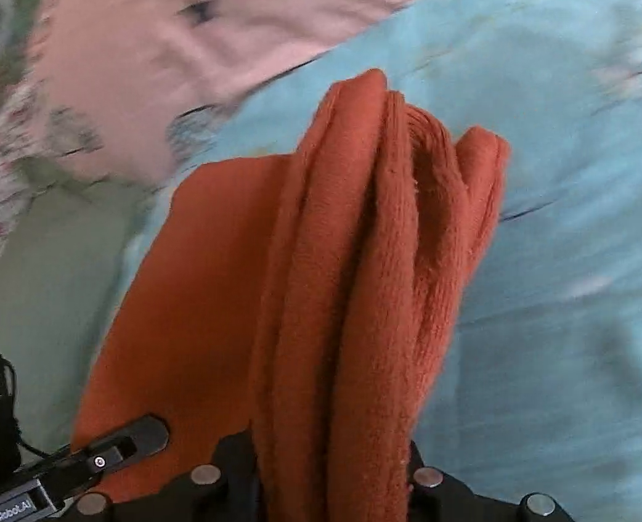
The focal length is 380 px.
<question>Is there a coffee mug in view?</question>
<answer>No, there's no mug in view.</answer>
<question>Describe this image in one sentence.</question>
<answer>A folded orange cloth stands up in front of black gripper parts, over a light blue bedsheet with pink and grey-green fabric off to the left.</answer>
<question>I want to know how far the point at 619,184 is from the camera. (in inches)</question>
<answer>5.4 inches</answer>
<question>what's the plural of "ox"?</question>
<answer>oxen</answer>
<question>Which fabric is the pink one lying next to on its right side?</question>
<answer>the light blue sheet</answer>
